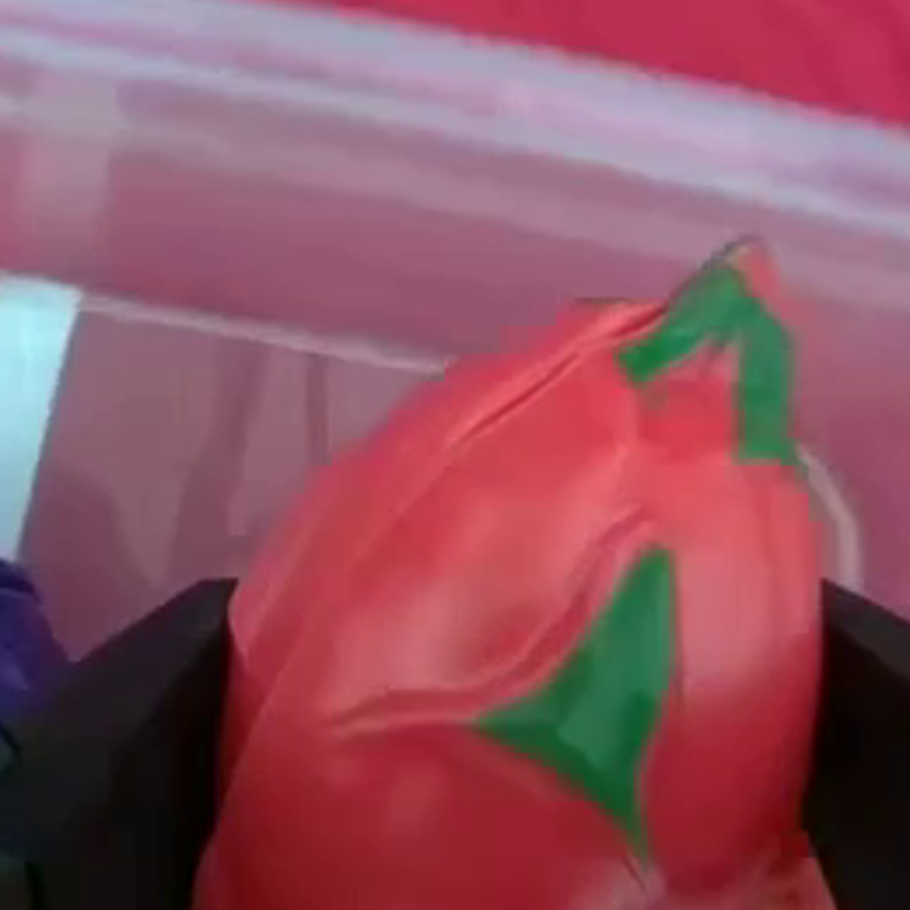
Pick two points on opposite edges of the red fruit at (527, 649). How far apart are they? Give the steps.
Physical size ≈ 4.4 cm
Endpoints: (234, 643), (818, 655)
Apparent size = sqrt((818 - 234)^2 + (655 - 643)^2) = 584 px
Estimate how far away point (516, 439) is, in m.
0.083
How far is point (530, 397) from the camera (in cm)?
8.5
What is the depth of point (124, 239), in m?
0.134
